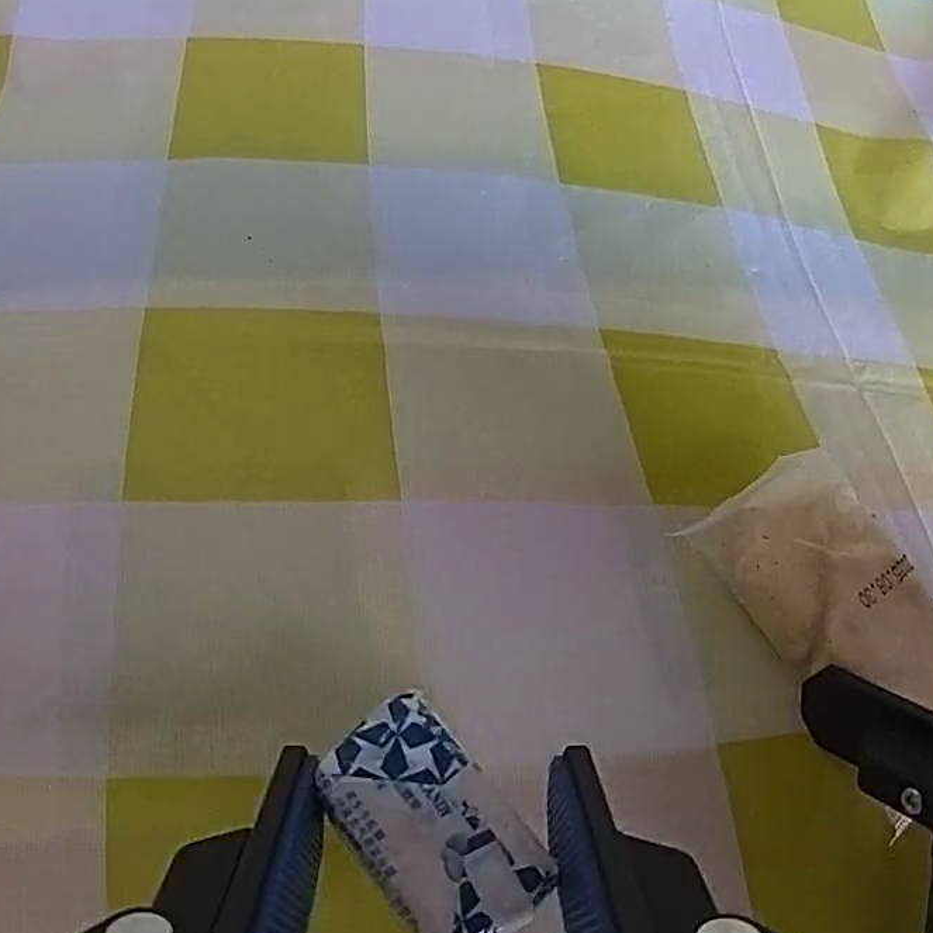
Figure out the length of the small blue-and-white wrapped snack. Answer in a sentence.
It measures roughly 36 mm.
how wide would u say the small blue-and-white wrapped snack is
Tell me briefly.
roughly 21 mm
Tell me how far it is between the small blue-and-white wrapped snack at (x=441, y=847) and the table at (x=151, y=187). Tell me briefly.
Straight line: 182 mm.
